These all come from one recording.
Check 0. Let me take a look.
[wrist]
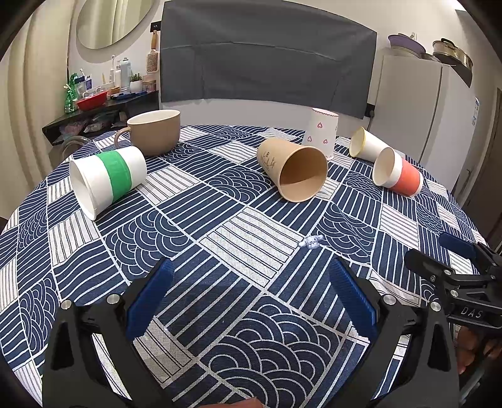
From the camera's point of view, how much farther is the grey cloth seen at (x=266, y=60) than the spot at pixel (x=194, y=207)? 0.537 meters
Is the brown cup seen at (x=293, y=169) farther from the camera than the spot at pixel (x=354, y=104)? no
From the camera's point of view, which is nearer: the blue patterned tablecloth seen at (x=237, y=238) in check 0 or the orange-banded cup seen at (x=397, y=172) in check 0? the blue patterned tablecloth
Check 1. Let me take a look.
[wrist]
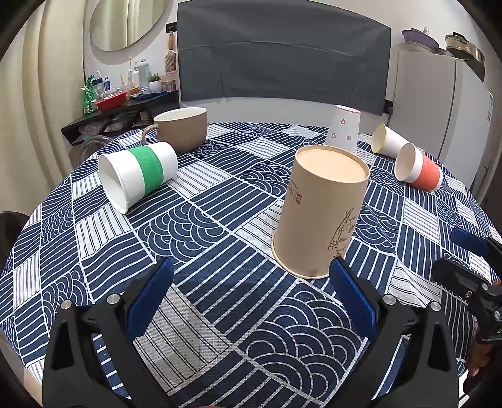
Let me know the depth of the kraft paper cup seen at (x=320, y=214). 0.111 meters
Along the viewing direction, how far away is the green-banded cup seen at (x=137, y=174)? 0.181 meters
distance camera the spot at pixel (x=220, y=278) 0.143 meters
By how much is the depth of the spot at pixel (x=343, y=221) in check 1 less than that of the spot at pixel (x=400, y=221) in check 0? 0.112 meters
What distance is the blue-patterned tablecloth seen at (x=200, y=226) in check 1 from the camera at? 0.187 meters
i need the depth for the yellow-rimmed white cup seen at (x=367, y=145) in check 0 0.343 meters
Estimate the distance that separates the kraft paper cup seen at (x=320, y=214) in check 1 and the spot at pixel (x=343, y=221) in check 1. 0.017 meters
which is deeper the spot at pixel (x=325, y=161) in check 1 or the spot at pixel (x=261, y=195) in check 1 the spot at pixel (x=261, y=195) in check 1
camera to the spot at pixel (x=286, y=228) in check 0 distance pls 0.196 meters
